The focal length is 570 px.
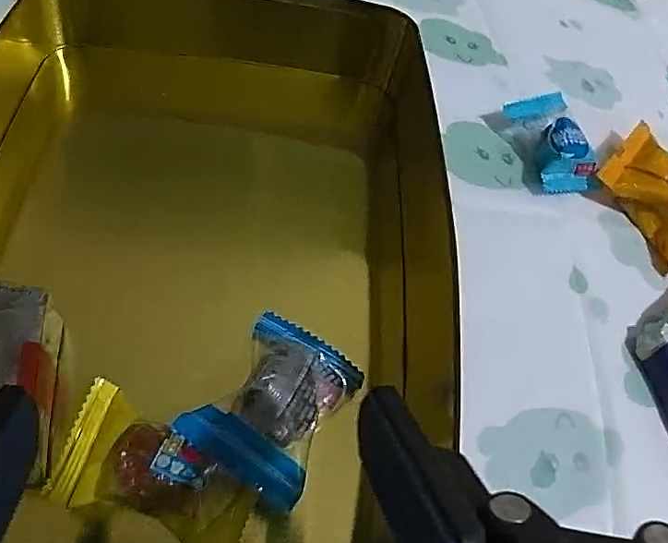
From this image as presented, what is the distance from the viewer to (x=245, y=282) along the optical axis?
21.1 cm

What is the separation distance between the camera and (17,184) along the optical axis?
0.206 metres

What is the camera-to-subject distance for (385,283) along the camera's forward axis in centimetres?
22.3

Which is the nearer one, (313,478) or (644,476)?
(313,478)

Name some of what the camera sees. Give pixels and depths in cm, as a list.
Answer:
- gold tin (423, 138): 21.2 cm

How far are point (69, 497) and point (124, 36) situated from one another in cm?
20.7

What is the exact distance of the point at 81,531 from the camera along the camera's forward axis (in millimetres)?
153

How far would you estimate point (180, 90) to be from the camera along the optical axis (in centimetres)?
25.0

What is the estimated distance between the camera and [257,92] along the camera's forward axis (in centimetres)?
26.0

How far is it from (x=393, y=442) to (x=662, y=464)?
187mm

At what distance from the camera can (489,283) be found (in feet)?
0.772

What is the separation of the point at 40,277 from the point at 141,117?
9.0 centimetres

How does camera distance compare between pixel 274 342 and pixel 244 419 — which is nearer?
pixel 244 419

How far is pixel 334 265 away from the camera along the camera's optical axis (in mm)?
223

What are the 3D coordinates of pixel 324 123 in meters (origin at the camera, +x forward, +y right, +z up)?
(0.260, -0.003, 0.069)

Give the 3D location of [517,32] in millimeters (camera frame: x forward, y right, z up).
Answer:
(346, 130, 154)

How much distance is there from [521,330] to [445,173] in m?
0.079
